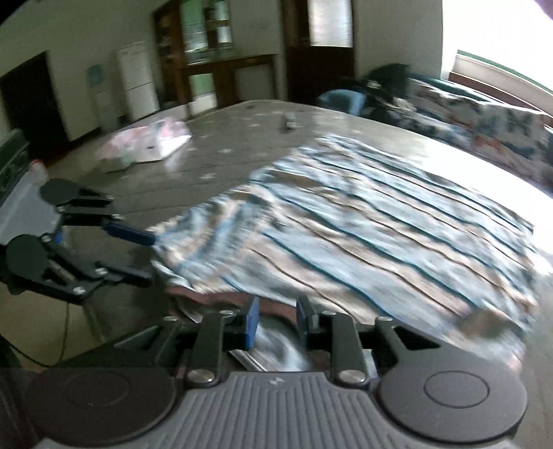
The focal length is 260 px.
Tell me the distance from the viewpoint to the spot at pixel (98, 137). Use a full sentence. The range from the camera to the spot at pixel (98, 137) is 3.48 m.
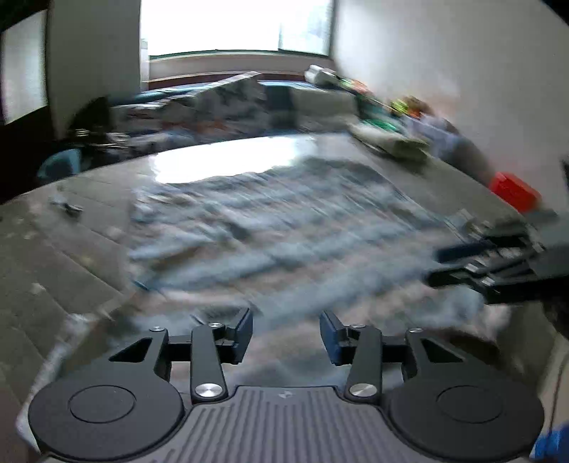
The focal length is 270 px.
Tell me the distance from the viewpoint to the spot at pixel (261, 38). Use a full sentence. The range from the camera to the spot at pixel (261, 38) is 2.14 m.
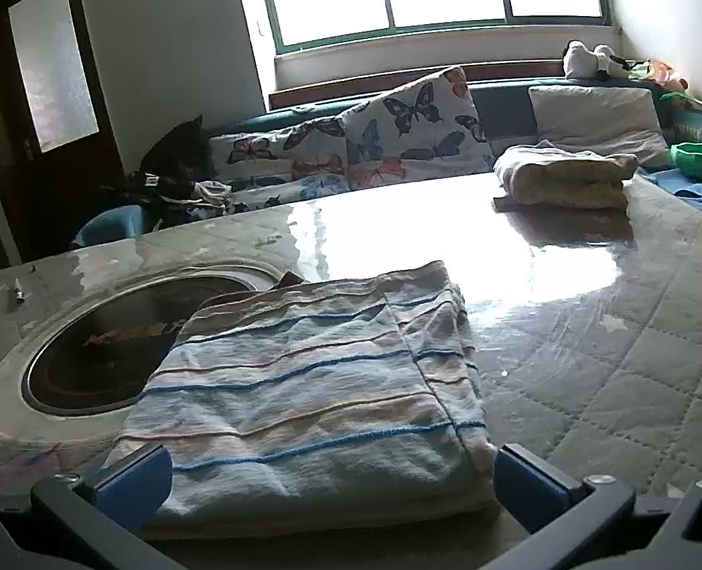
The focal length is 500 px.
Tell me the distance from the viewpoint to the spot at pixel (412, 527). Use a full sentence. The range from the camera to the spot at pixel (412, 527) is 0.21 m.
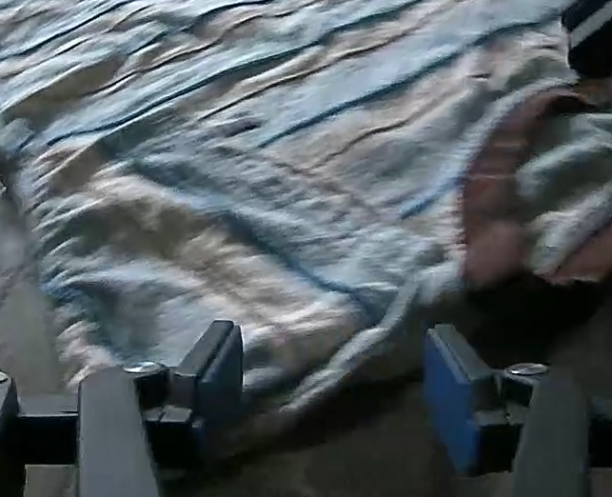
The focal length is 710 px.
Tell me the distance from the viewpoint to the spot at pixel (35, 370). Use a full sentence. The range from the camera to the spot at pixel (35, 370) is 0.21 m.
